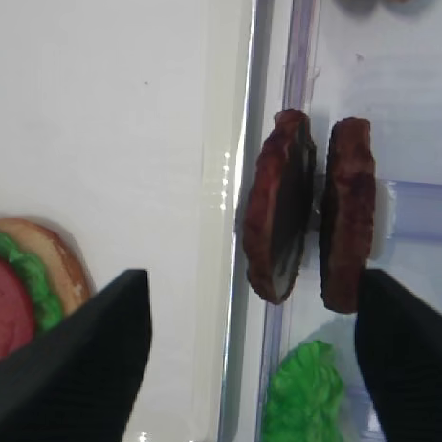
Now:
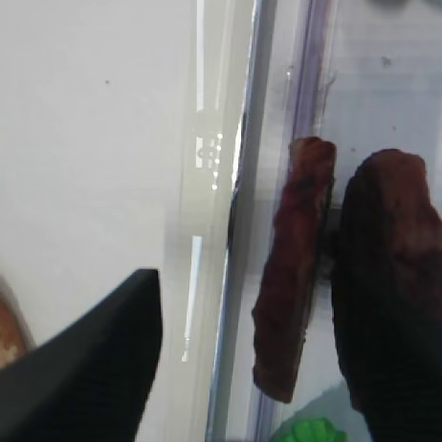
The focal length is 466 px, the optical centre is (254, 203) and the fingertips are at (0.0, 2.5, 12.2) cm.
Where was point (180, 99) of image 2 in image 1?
[202, 92]
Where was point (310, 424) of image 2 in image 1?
[308, 347]
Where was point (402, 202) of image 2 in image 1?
[345, 146]
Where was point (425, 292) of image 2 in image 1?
[355, 200]
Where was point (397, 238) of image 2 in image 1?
[339, 167]
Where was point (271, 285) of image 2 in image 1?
[252, 202]
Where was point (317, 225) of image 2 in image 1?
[285, 163]
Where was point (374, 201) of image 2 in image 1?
[332, 151]
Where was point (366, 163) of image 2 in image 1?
[333, 130]
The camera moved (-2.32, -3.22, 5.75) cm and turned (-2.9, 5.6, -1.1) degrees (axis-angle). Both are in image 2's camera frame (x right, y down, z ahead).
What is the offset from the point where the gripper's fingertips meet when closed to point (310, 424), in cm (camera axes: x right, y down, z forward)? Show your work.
In image 1: (308, 347)
Lens distortion: small
With the camera's turn undone = (308, 347) rotated by (2.9, -5.6, 1.1) degrees = (259, 321)
Disparity in y = 321 - 424 = -103 px
Pixels from centre = 321 - 203 = 118 px
Depth = (focal length × move down - pixels from centre × move ahead) / disparity = (466 × (-3.22) - 118 × 5.75) / (-103) = (-1500.52 - 678.5) / (-103) = -2179.02 / (-103) = 21.2 cm
Right of the camera = (x - centre x) × depth / focal length = (310 - 254) × 21.2 / 466 = 2.5 cm
Down from the camera = (y - centre y) × depth / focal length = (424 - 203) × 21.2 / 466 = 10.1 cm
Offset = (right, down, depth) - fingertips = (2.5, 10.1, 21.2) - (0.0, 2.5, 12.2) = (2.5, 7.6, 9.0) cm
Is that point where the fingertips would close? no
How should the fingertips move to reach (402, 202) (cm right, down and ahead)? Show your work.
In image 1: (345, 146)
Lens distortion: small
With the camera's turn undone = (345, 146) rotated by (2.9, -5.6, 1.1) degrees = (300, 124)
Disparity in x = 300 - 402 = -102 px
Pixels from centre = 300 - 254 = 46 px
Depth = (focal length × move right - pixels from centre × move ahead) / disparity = (466 × (-2.32) - 46 × 5.75) / (-102) = (-1081.12 - 264.5) / (-102) = -1345.62 / (-102) = 13.2 cm
Right of the camera = (x - centre x) × depth / focal length = (402 - 254) × 13.2 / 466 = 4.2 cm
Down from the camera = (y - centre y) × depth / focal length = (202 - 203) × 13.2 / 466 = 0.0 cm
Offset = (right, down, depth) - fingertips = (4.2, 0.0, 13.2) - (0.0, 2.5, 12.2) = (4.2, -2.5, 1.0) cm
Is that point where the fingertips would close? no
